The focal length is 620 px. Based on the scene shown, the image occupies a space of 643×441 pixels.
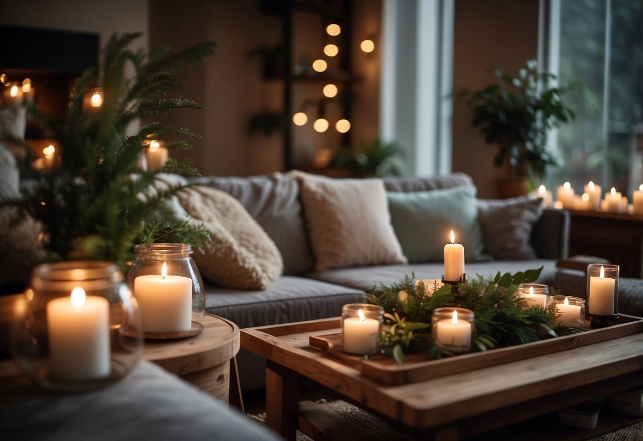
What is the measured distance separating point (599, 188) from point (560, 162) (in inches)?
28.2

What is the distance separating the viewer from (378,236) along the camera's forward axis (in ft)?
9.83

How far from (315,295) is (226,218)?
0.47 m

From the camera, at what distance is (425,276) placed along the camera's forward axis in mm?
2742

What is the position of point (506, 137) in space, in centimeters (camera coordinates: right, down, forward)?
(130, -58, 438)

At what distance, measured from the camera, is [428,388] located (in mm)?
1240

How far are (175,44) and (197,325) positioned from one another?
489 centimetres

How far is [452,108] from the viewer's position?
17.1ft

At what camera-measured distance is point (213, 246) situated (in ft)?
7.47

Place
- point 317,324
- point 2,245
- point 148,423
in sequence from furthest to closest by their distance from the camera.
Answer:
point 317,324
point 2,245
point 148,423

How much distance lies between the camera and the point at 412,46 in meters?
5.60

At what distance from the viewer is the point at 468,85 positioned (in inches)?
204

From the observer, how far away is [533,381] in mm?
1286

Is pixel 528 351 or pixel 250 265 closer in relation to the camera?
pixel 528 351

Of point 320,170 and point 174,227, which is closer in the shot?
point 174,227

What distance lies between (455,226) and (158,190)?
7.35ft

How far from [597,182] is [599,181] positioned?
0.03 m

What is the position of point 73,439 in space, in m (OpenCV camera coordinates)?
(-0.30, 0.27, 0.76)

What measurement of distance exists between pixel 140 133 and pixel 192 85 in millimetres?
4900

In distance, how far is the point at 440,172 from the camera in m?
5.72

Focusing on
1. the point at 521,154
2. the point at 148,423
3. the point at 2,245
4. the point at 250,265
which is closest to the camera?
the point at 148,423

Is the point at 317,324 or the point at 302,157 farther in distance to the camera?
the point at 302,157

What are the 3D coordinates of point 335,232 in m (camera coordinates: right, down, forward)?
(0.07, 0.06, 2.91)
